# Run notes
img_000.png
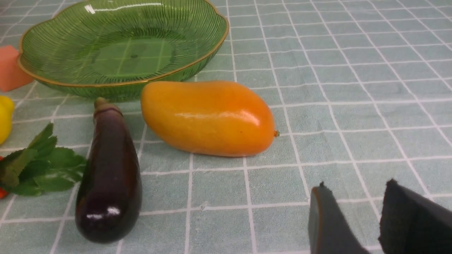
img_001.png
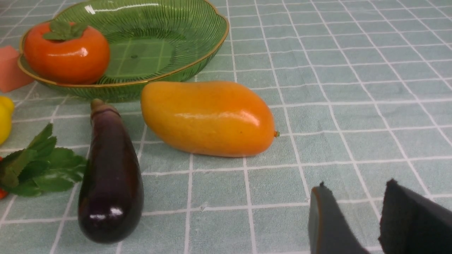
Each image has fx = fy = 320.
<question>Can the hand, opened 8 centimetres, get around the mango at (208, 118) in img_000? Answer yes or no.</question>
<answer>yes</answer>
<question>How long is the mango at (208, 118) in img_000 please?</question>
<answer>11.0 centimetres</answer>
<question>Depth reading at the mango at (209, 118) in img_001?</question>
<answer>25.3 centimetres</answer>
